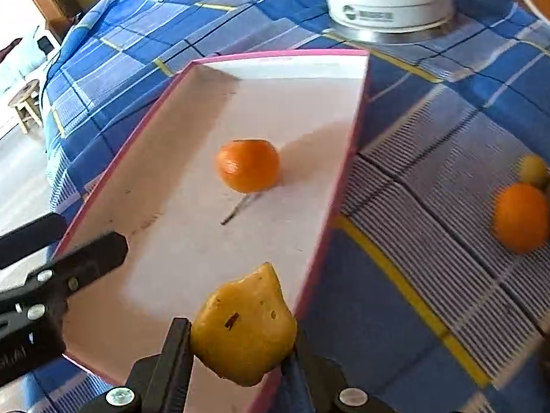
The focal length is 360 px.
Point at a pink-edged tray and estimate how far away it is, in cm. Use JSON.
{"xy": [163, 194], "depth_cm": 28.3}
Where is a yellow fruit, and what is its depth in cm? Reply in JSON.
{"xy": [244, 329], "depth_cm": 10.4}
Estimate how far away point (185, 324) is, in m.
0.112
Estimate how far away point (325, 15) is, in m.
0.377
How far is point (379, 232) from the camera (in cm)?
20.2
